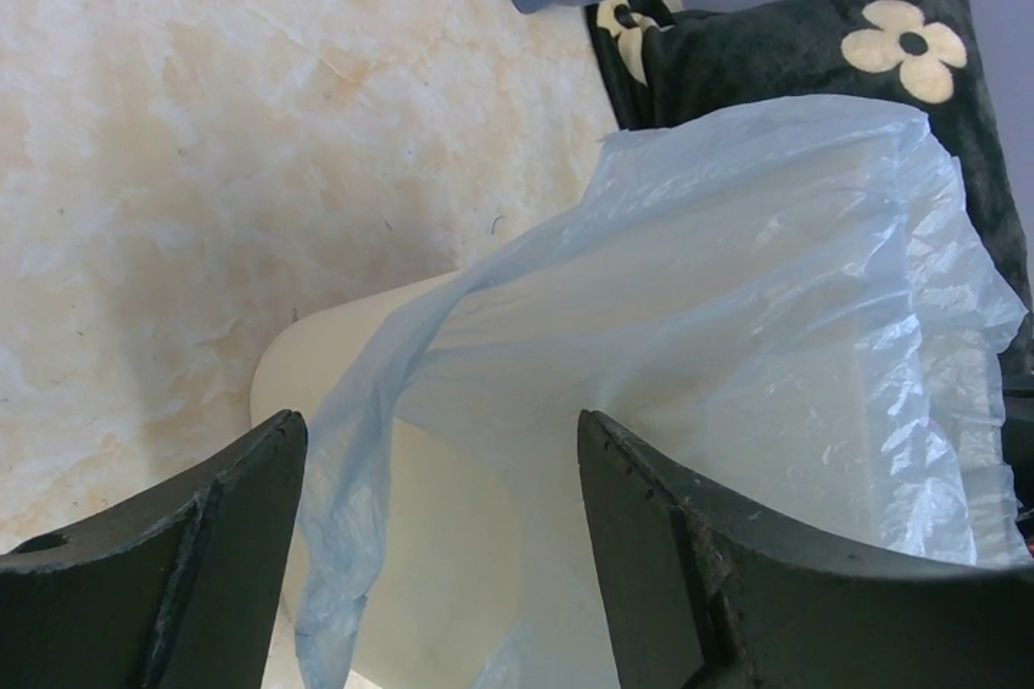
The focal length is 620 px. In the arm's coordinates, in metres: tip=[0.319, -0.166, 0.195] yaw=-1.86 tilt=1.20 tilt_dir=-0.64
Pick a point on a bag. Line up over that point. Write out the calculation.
Bag: at (740, 345)
Spot straight below the gripper: (173, 442)
Gap right in the image: about 0.033 m
Gap up in the image: about 0.015 m
Image right, in the arm's axes = (cos(yaw), sin(yaw)) = (cos(-1.86), sin(-1.86)) = (-0.285, -0.958)
Image up, in the arm's axes = (-sin(yaw), cos(yaw)) = (0.958, -0.285)
Move = gap right * image right + gap up * image up = 0.033 * (-0.285, -0.958) + 0.015 * (0.958, -0.285) = (0.005, -0.036) m
New position = tip + move = (0.319, -0.166) + (0.005, -0.036) = (0.324, -0.202) m
Length of the move = sqrt(0.005^2 + (-0.036)^2) = 0.036 m
Lined up before the move (within 0.02 m)? 0.036 >= 0.02, so no
